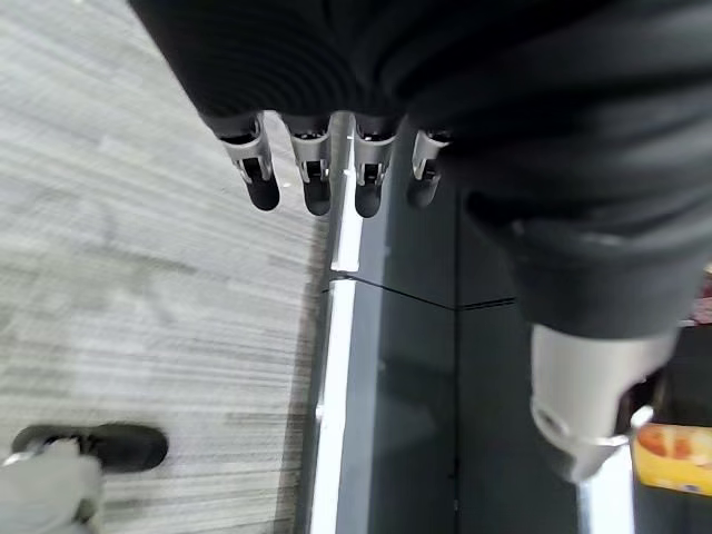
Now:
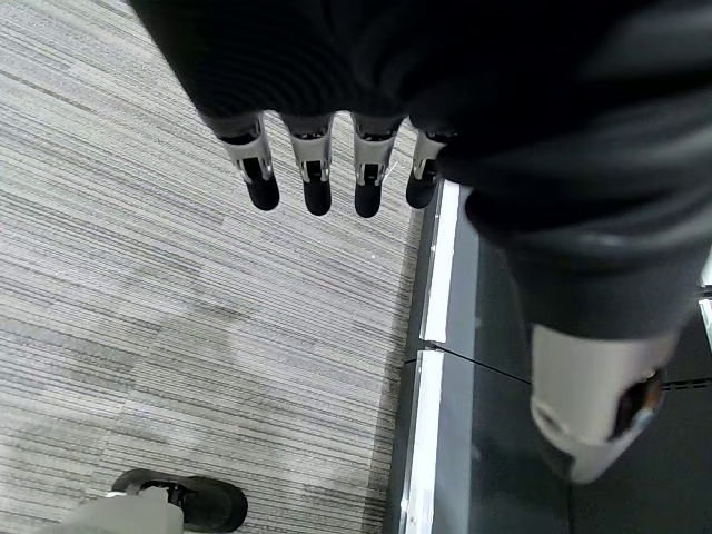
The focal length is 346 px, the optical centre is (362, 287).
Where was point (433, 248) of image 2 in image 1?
[345, 177]
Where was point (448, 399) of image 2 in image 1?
[359, 325]
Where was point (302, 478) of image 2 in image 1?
[224, 408]
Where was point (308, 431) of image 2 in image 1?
[227, 365]
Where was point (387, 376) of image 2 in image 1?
[305, 306]
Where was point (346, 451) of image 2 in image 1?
[267, 378]
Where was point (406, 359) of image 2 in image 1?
[323, 289]
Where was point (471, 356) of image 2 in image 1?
[380, 282]
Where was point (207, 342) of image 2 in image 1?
[99, 286]
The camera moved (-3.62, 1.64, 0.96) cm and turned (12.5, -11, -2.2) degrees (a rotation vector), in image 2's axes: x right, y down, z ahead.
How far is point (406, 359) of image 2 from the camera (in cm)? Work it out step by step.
In image 1: (323, 289)
Lens distortion: small
With the camera's turn undone = (323, 289) rotated by (-12.5, 11, 2.2) degrees = (388, 366)
Disparity in x = 388 - 406 = -18 px
Pixels from centre = 388 - 362 = 26 px
Depth = (focal length × move right - pixels from centre × move ahead) / disparity = (346 × (-3.62) - 26 × 0.96) / (-18) = (-1252.52 - 24.96) / (-18) = -1277.48 / (-18) = 71.0 cm
